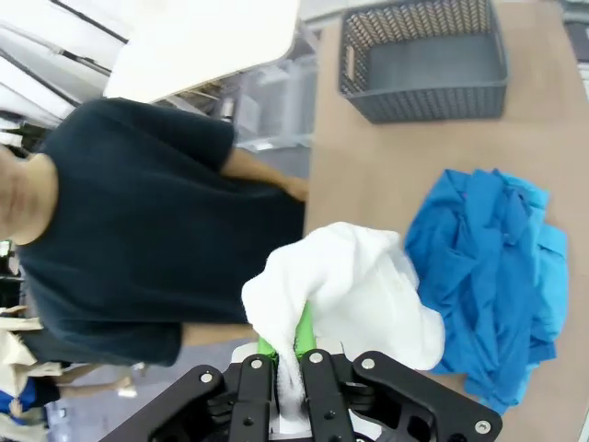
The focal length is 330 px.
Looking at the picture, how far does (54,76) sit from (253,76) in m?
2.132

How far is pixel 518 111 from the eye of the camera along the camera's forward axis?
0.495 metres

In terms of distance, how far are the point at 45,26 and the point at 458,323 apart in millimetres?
2687

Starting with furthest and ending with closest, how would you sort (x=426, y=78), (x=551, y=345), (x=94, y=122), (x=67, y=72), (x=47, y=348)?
(x=67, y=72) > (x=47, y=348) > (x=426, y=78) > (x=94, y=122) > (x=551, y=345)

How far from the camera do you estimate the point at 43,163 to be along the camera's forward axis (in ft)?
1.334

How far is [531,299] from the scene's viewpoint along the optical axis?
1.311 ft

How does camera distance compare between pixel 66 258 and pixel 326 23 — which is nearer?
pixel 66 258

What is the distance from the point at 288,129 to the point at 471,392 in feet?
5.044

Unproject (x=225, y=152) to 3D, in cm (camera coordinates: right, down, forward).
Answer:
(-14.4, -14.5, 65.7)

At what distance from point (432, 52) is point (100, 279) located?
75.6 centimetres

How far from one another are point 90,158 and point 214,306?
1.141 ft

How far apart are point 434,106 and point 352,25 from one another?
9.93 inches

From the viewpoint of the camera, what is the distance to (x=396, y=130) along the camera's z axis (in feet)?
2.034

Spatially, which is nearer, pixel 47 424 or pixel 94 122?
pixel 94 122

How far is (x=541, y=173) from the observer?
0.462 m

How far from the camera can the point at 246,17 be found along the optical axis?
963mm

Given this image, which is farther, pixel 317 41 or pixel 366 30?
pixel 317 41

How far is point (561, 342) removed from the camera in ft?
1.304

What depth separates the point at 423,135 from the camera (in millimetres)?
589

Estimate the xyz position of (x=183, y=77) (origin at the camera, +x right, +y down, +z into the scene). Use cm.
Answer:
(-39.8, -51.8, 106.0)

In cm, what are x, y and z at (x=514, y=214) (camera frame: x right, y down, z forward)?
(32.9, -1.4, 42.5)

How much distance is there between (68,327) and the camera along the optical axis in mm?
437

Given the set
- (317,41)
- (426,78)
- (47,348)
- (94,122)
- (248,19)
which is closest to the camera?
(94,122)
